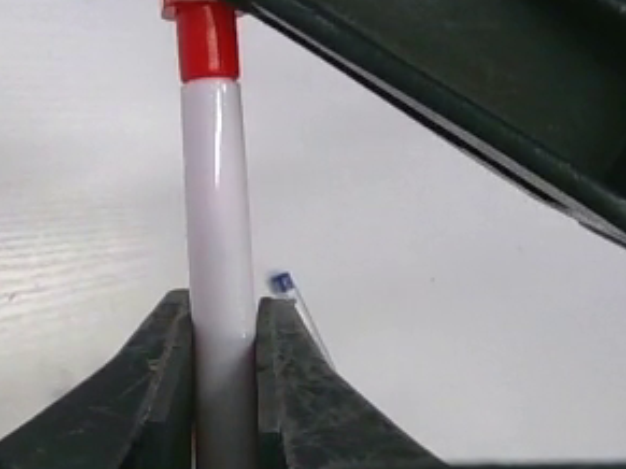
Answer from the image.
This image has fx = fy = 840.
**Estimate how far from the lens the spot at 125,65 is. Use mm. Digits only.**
369

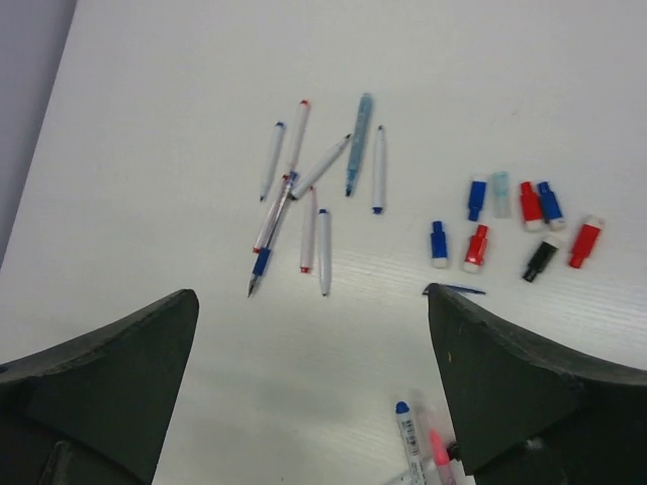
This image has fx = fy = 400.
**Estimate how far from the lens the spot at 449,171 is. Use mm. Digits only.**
358

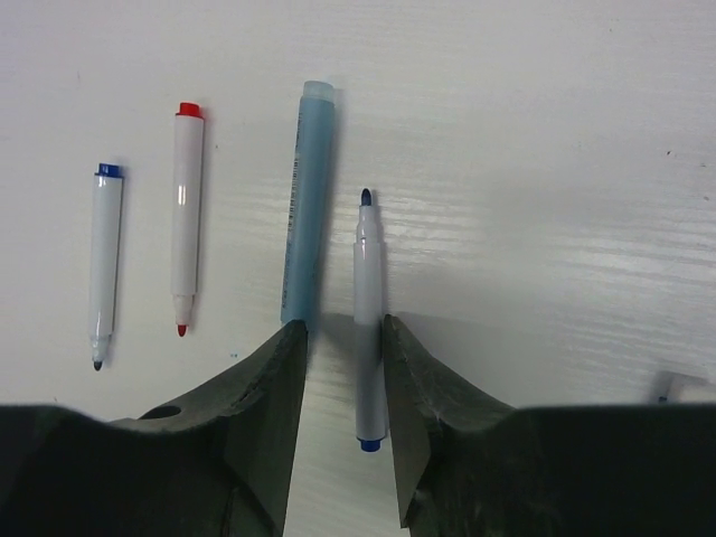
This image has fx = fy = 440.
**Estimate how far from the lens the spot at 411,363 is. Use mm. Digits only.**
101

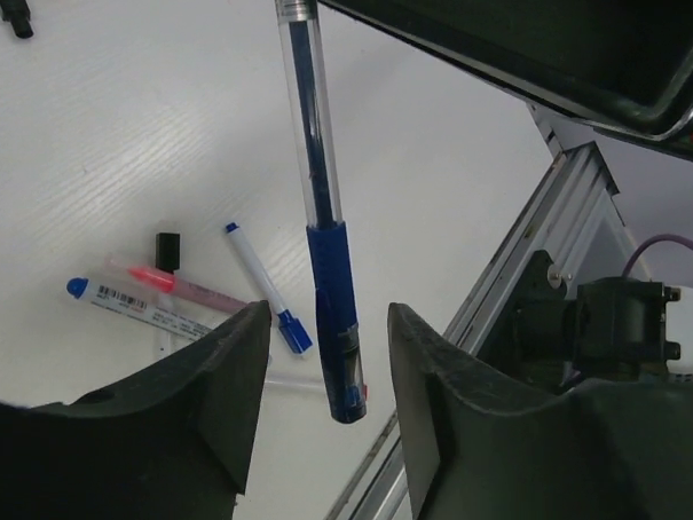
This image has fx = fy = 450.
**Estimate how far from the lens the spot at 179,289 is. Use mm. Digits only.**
266

